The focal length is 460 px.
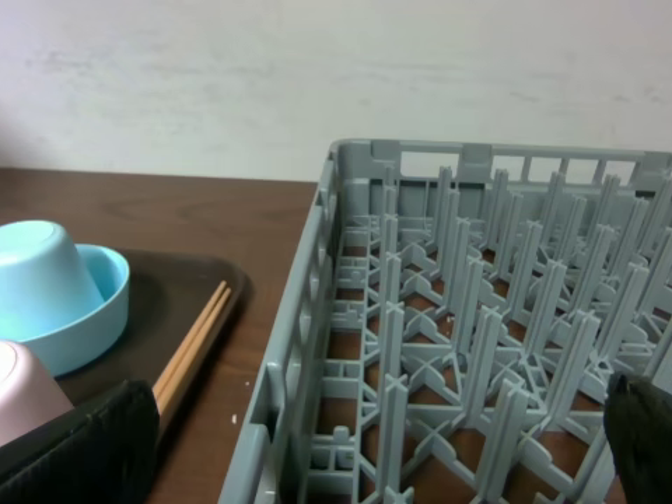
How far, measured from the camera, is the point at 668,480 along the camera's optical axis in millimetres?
70

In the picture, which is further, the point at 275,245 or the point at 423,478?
the point at 275,245

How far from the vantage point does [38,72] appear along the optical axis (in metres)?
0.570

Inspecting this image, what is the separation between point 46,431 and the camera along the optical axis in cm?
7.6

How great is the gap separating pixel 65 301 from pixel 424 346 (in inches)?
9.50

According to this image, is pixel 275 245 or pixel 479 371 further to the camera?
pixel 275 245

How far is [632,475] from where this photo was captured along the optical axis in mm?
79

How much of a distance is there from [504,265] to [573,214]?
7.4cm

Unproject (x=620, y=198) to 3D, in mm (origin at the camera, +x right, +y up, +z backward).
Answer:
(264, 50, -399)

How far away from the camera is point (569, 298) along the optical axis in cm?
35.4

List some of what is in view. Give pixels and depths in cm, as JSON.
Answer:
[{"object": "chopsticks", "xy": [195, 349], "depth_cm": 33.1}]

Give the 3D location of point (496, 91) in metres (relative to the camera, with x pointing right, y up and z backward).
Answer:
(0.182, 0.182, -0.501)

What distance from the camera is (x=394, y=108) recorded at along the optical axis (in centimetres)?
52.8

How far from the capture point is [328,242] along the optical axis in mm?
333

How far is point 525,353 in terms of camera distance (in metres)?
0.313

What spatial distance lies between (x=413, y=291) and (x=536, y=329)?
0.114 meters

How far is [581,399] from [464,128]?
1.126ft

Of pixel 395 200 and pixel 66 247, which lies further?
pixel 395 200
